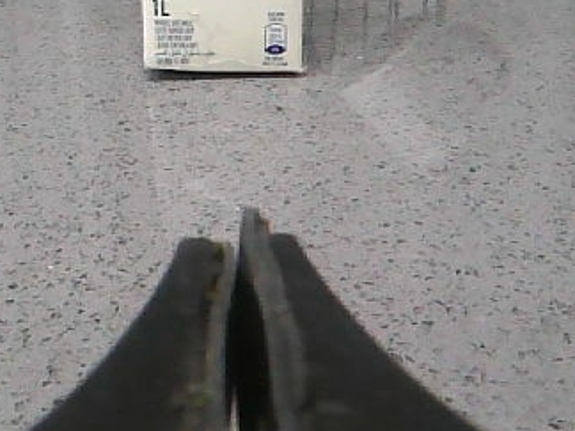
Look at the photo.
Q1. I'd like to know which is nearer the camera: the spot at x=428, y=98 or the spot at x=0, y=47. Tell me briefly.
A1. Closer: the spot at x=428, y=98

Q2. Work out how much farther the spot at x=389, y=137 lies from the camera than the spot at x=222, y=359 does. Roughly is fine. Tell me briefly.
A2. 0.26 metres farther.

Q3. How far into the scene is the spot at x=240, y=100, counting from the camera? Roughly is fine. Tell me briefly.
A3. About 0.38 metres.

